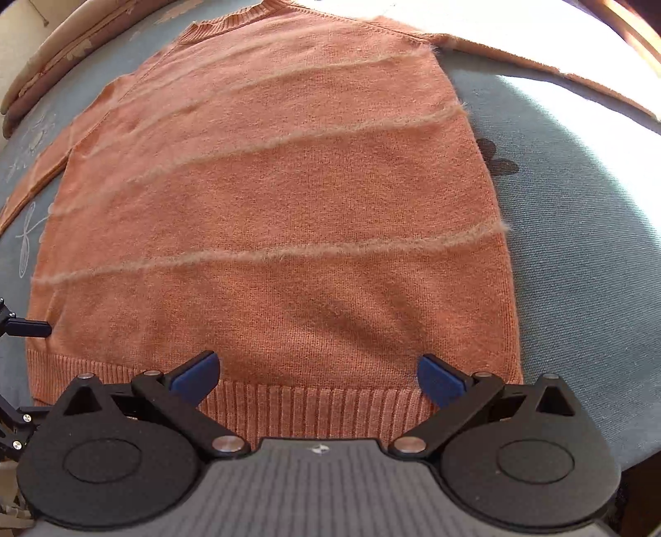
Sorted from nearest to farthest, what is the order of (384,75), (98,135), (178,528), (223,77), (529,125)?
(178,528), (529,125), (384,75), (223,77), (98,135)

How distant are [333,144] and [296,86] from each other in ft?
0.279

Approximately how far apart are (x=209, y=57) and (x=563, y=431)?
44.9cm

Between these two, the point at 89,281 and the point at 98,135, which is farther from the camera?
the point at 98,135

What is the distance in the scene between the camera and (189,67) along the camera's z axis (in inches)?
11.74

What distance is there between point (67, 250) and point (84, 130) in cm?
25.0

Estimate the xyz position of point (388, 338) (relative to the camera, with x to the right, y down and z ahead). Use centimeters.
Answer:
(3.6, 2.8, 15.8)

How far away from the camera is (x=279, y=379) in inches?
6.44

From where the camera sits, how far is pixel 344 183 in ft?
0.622

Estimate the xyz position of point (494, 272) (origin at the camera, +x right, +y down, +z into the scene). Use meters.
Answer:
(0.094, -0.007, 0.148)

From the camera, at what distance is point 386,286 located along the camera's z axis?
0.165 meters

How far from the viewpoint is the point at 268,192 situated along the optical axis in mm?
202

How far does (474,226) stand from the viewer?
15.8 cm

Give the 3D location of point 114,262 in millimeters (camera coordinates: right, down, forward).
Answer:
(-173, -19, 219)

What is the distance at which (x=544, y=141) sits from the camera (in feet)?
0.550

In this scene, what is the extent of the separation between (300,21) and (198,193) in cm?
27.4

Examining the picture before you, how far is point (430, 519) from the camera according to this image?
1.45 inches

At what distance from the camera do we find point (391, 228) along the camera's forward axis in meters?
0.173

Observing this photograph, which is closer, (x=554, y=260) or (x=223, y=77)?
(x=554, y=260)

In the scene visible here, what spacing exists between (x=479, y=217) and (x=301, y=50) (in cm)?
24.7

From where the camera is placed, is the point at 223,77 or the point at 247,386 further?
the point at 223,77

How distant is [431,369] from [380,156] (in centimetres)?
14.0

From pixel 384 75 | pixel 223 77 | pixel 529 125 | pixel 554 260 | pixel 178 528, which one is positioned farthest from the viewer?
pixel 223 77
